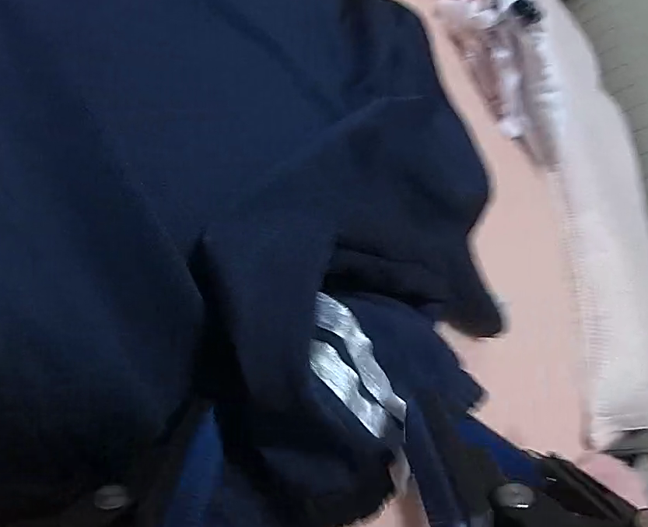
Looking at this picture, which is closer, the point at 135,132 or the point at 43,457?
the point at 43,457

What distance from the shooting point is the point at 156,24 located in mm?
140

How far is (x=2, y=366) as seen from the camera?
86 mm

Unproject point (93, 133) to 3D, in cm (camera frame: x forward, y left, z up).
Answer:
(11.2, 6.0, 3.5)

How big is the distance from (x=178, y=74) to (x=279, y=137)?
44 millimetres

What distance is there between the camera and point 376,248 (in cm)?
19.0

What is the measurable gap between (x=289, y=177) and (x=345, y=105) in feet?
0.188

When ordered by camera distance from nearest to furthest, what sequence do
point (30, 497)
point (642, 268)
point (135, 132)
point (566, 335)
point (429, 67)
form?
point (30, 497) < point (135, 132) < point (429, 67) < point (566, 335) < point (642, 268)

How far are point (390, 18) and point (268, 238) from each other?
0.165 meters

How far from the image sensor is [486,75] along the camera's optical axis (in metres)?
0.389

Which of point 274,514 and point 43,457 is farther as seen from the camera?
point 274,514

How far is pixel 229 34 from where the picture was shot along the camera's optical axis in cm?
16.1

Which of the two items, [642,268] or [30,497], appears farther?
[642,268]

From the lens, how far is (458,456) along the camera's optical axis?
0.088 m

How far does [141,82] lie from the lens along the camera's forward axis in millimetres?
131

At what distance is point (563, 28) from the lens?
0.727 metres

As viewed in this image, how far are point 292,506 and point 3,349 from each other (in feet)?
0.315

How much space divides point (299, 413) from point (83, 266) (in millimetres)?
73

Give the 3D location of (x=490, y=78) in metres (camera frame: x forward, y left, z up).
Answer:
(0.389, -0.150, 0.167)

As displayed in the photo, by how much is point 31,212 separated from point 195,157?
2.20 inches

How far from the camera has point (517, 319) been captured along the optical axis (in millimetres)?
338

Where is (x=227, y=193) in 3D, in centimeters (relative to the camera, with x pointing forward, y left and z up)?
(15.0, 3.1, 2.3)

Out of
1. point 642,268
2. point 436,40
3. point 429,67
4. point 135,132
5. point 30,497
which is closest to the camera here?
point 30,497
